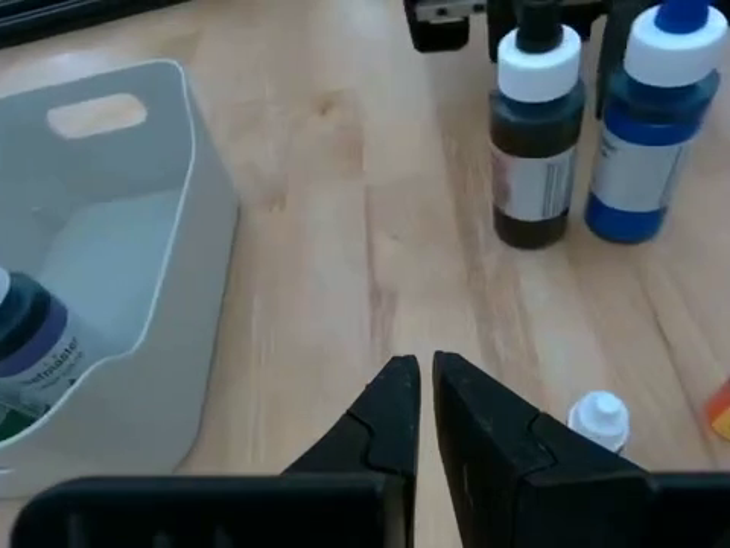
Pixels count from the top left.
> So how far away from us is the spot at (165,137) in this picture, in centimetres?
29.0cm.
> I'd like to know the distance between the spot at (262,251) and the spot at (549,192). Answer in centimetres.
15.1cm.
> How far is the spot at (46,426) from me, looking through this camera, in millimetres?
143mm.
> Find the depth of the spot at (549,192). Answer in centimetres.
20.5cm.
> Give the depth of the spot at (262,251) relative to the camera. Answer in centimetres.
27.3cm.
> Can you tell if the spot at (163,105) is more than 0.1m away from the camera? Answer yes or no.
Yes.
